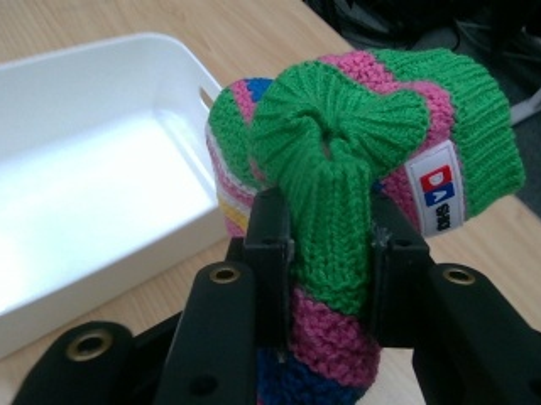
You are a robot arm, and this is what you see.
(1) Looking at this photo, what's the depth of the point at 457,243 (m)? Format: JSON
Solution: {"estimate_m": 0.390}
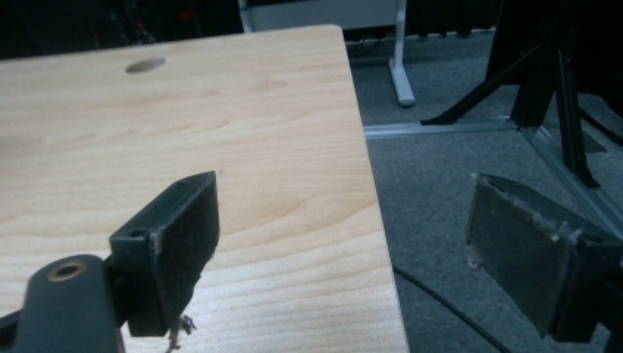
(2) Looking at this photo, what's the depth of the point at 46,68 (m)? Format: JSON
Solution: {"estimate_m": 0.441}
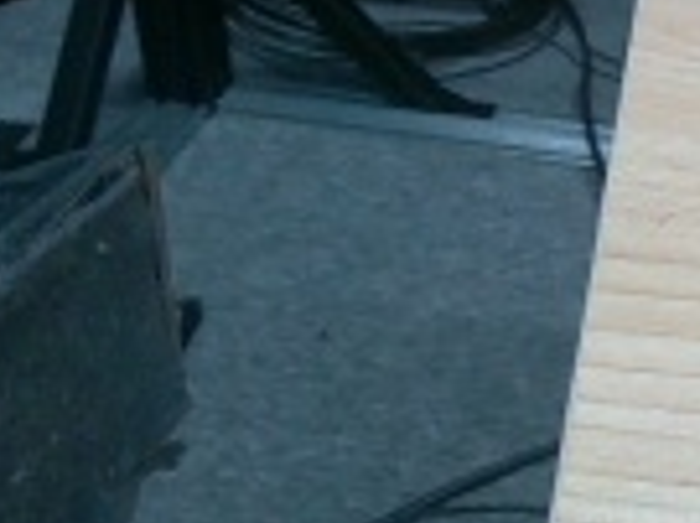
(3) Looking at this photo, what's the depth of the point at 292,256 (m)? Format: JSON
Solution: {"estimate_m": 1.324}
